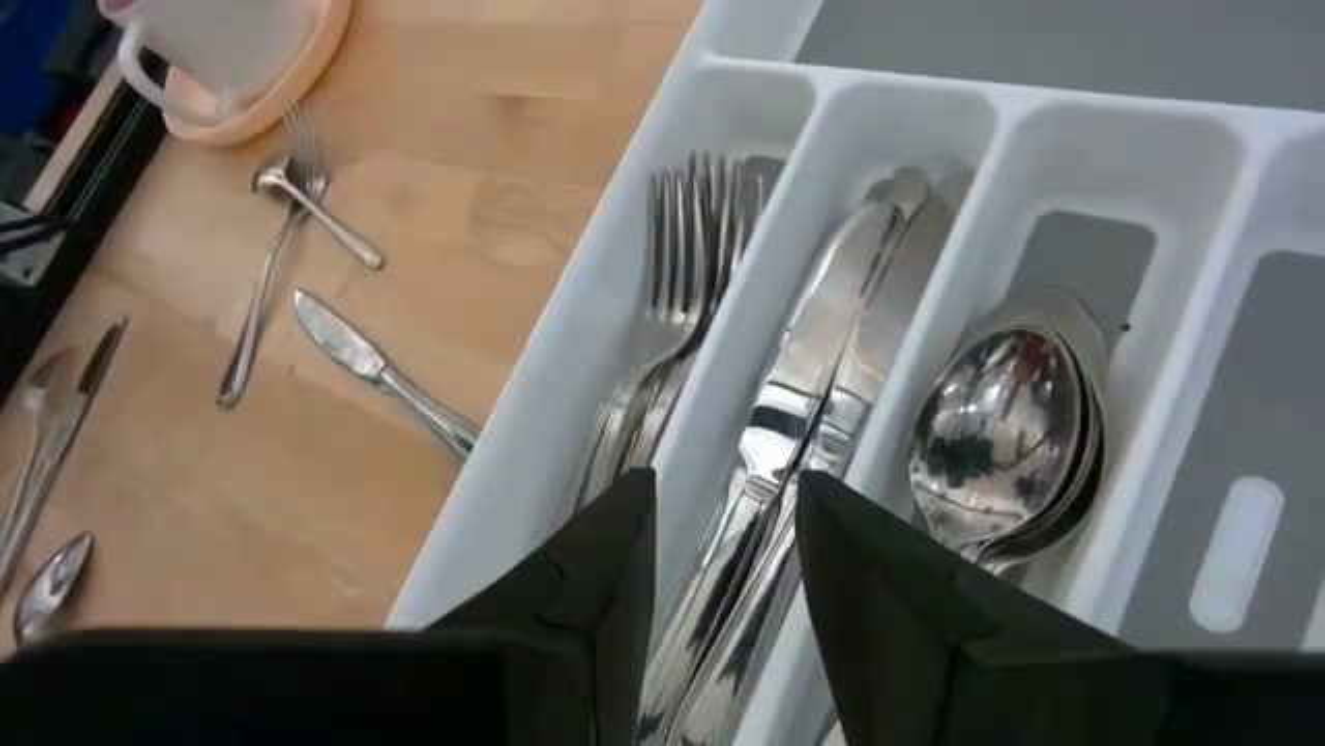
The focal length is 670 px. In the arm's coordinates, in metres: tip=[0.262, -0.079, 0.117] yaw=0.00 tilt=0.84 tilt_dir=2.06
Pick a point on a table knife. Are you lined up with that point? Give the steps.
Table knife: at (328, 330)
Going straight down, the gripper lands at: (881, 556)
Error right in the image ≈ -0.279 m
Error up in the image ≈ 0.132 m
Image right, in the arm's axes = (cos(yaw), sin(yaw)) = (cos(0.00), sin(0.00)) = (1.000, 0.000)
Image up, in the arm's axes = (-sin(yaw), cos(yaw)) = (0.000, 1.000)
Move = error right × image right + error up × image up = -0.279 × (1.000, 0.000) + 0.132 × (0.000, 1.000) = (-0.279, 0.132) m
Target = tip + move = (0.262, -0.079) + (-0.279, 0.132) = (-0.017, 0.053) m
Distance to move = √((-0.279)² + 0.132²) = 0.309 m
Lined up (within 0.02 m)? 0.309 ≥ 0.02, so no
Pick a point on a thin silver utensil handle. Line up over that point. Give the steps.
Thin silver utensil handle: at (452, 427)
Going straight down, the gripper lands at: (881, 556)
Error right in the image ≈ -0.181 m
Error up in the image ≈ 0.064 m
Image right, in the arm's axes = (cos(yaw), sin(yaw)) = (cos(0.00), sin(0.00)) = (1.000, 0.000)
Image up, in the arm's axes = (-sin(yaw), cos(yaw)) = (0.000, 1.000)
Move = error right × image right + error up × image up = -0.181 × (1.000, 0.000) + 0.064 × (0.000, 1.000) = (-0.181, 0.064) m
Target = tip + move = (0.262, -0.079) + (-0.181, 0.064) = (0.081, -0.015) m
Distance to move = √((-0.181)² + 0.064²) = 0.192 m
Lined up before the move (within 0.02 m)? 0.192 ≥ 0.02, so no
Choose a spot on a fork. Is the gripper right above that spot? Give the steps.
Fork: at (305, 164)
Going straight down, the gripper lands at: (881, 556)
Error right in the image ≈ -0.333 m
Error up in the image ≈ 0.261 m
Image right, in the arm's axes = (cos(yaw), sin(yaw)) = (cos(0.00), sin(0.00)) = (1.000, 0.000)
Image up, in the arm's axes = (-sin(yaw), cos(yaw)) = (0.000, 1.000)
Move = error right × image right + error up × image up = -0.333 × (1.000, 0.000) + 0.261 × (0.000, 1.000) = (-0.333, 0.261) m
Target = tip + move = (0.262, -0.079) + (-0.333, 0.261) = (-0.071, 0.182) m
Distance to move = √((-0.333)² + 0.261²) = 0.423 m
Lined up (within 0.02 m)? 0.423 ≥ 0.02, so no
